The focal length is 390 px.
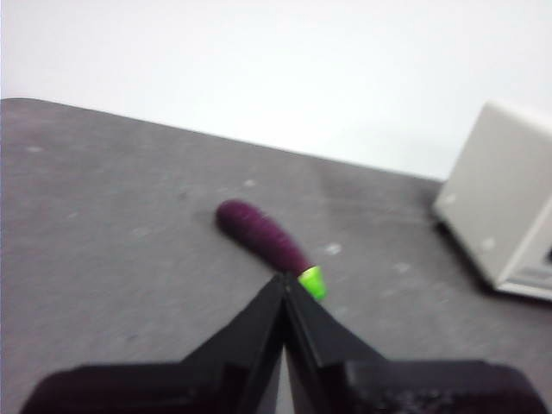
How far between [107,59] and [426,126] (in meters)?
0.619

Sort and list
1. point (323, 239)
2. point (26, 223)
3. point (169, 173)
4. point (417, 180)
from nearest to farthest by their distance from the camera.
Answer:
1. point (26, 223)
2. point (323, 239)
3. point (169, 173)
4. point (417, 180)

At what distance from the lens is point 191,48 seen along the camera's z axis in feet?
2.275

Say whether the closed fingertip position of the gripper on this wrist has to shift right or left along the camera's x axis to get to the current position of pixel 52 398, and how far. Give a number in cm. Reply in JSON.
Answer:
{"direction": "left", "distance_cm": 3.1}

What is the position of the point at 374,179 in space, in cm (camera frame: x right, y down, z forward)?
(18.1, -5.4, 76.7)

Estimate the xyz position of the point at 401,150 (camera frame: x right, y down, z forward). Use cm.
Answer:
(25.1, -12.1, 82.8)

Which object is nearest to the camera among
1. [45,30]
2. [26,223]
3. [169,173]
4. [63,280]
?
[63,280]

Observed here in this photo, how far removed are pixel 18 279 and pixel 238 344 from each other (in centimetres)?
33.4

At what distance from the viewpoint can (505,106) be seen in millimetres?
516

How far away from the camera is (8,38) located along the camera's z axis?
0.656 meters

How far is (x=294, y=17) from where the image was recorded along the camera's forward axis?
0.684m

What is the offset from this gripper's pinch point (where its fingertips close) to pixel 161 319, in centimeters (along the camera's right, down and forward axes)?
(-10.4, 6.6, 21.2)

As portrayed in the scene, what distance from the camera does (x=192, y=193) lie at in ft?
1.780

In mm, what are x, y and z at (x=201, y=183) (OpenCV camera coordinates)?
(-120, -36, 579)

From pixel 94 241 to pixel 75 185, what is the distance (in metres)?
0.125

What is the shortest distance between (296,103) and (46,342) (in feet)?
1.943

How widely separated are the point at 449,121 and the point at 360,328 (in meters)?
0.574

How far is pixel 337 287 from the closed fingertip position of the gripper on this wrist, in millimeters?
323

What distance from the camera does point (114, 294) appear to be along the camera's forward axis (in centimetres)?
34.7

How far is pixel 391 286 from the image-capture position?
461 millimetres

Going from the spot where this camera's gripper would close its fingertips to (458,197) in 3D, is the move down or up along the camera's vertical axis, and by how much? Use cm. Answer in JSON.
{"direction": "up", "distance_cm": 4.4}

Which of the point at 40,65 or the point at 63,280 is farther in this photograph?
the point at 40,65

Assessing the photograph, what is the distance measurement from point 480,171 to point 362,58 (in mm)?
321

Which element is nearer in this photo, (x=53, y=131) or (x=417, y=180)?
(x=53, y=131)

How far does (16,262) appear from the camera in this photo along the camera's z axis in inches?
13.87

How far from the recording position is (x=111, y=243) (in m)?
0.407

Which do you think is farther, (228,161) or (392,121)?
(392,121)
